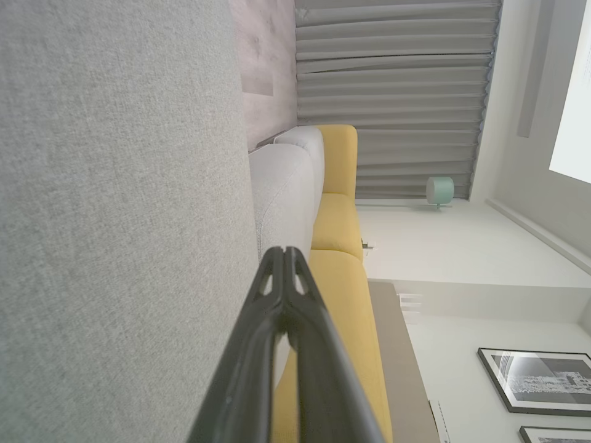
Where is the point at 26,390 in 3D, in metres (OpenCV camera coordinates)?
(-0.112, 0.070, 0.112)

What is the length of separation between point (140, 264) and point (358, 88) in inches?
144.31

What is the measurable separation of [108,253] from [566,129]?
11.409ft

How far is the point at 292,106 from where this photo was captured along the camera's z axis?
122.52 inches

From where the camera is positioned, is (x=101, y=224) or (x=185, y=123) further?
(x=185, y=123)

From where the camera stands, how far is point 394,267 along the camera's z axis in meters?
2.19

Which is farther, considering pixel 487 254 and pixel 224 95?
pixel 487 254

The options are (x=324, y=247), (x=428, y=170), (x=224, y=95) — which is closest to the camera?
(x=224, y=95)

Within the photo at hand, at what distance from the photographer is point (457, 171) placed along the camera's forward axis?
361.8 centimetres

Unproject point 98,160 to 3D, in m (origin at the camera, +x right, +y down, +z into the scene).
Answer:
(-0.102, -0.032, 0.151)

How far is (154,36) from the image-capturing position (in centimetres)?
20.2

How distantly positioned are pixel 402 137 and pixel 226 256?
362.9cm

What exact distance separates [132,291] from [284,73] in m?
2.83

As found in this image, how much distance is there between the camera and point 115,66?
6.45 inches

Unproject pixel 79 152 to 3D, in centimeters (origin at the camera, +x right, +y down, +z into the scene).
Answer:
(-10.5, -3.3, 14.0)

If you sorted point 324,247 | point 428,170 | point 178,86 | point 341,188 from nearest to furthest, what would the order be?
point 178,86 → point 324,247 → point 341,188 → point 428,170

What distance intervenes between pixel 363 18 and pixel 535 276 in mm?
2891

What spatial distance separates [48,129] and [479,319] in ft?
8.09

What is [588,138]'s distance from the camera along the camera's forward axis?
2428 millimetres

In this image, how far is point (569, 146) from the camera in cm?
257.2

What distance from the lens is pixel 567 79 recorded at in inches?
100.23

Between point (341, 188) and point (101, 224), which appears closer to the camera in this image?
point (101, 224)

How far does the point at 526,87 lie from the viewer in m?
3.09
